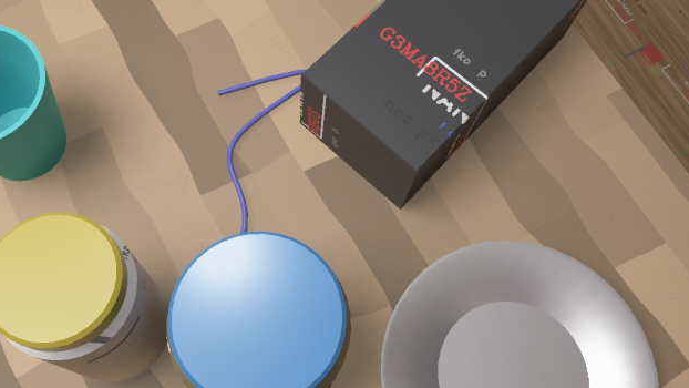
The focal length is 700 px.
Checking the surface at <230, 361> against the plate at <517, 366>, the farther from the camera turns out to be the plate at <517, 366>.
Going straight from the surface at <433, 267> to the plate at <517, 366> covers 7.4cm.
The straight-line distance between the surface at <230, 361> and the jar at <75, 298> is 7.1cm.
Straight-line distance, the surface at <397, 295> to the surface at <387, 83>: 12.6cm.
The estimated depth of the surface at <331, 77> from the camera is 40.0cm.
